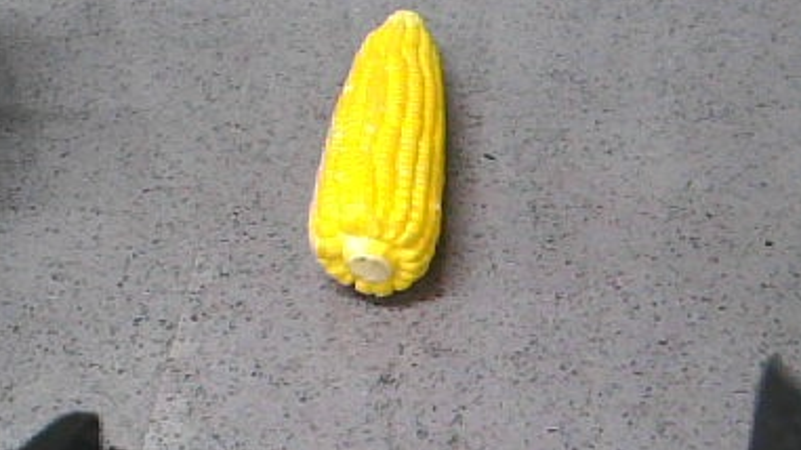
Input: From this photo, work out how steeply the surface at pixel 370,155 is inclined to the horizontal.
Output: ~0 deg
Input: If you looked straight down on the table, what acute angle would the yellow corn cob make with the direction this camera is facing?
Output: ~6 deg
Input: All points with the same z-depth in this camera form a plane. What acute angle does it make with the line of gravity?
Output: ~44 deg
